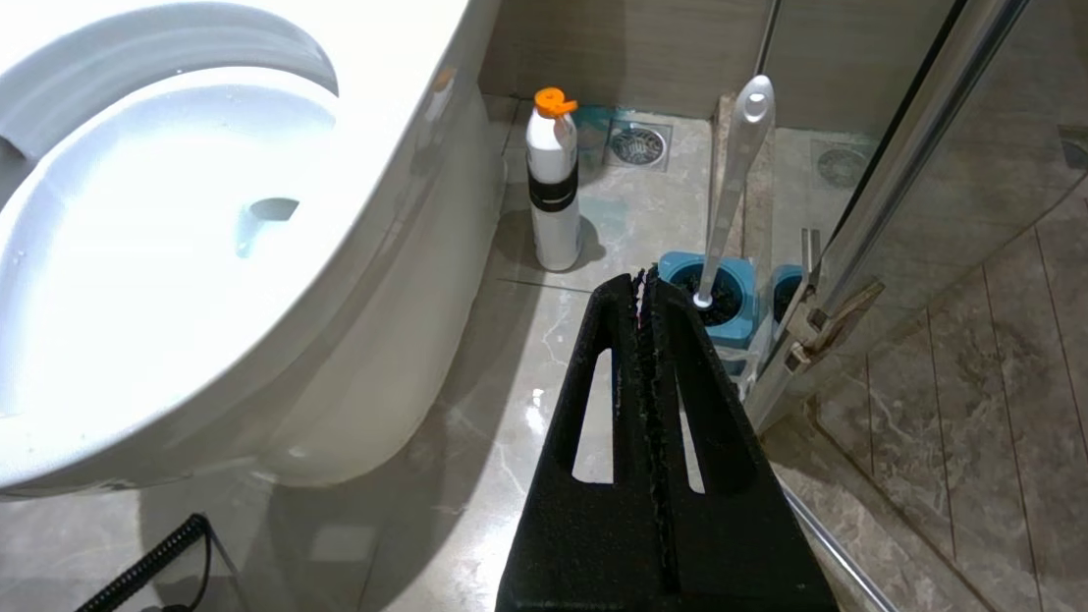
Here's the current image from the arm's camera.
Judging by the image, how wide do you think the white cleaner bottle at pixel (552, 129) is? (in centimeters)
5.6 centimeters
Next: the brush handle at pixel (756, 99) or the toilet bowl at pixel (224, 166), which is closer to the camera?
the brush handle
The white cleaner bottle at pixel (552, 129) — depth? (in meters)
0.666 meters
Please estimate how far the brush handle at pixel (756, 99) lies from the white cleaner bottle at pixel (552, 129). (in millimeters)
303 millimeters
